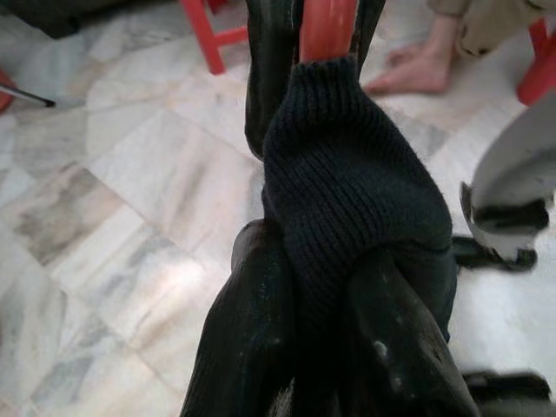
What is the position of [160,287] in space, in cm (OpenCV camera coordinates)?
(-30.8, 20.6, 89.9)

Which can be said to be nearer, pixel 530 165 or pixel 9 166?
pixel 530 165

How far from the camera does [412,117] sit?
2.977 ft

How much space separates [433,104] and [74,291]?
1.087 m

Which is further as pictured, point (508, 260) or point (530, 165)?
point (508, 260)

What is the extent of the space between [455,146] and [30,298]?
1.215 m

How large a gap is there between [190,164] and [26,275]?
0.583 meters

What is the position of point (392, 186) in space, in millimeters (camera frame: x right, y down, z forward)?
(23, -4, 72)

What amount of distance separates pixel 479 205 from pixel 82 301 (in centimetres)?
97.0

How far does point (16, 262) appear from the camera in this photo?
1.048 metres

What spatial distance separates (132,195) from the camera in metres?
1.031

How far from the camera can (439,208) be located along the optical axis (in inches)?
3.23

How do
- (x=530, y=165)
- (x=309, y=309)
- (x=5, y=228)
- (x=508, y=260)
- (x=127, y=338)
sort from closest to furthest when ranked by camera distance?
(x=309, y=309) → (x=530, y=165) → (x=508, y=260) → (x=127, y=338) → (x=5, y=228)

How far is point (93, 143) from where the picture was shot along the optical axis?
1150 mm

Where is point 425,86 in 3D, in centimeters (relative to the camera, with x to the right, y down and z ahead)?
(37.1, -30.9, 89.2)

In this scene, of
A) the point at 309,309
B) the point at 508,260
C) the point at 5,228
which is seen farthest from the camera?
the point at 5,228

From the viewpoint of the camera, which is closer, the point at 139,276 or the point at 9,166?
the point at 139,276

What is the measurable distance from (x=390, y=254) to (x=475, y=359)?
738 millimetres

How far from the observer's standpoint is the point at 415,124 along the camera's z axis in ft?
2.944

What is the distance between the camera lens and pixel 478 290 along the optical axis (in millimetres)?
700

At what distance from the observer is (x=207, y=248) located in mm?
906

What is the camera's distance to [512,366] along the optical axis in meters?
0.638

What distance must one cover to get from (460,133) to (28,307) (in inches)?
49.28
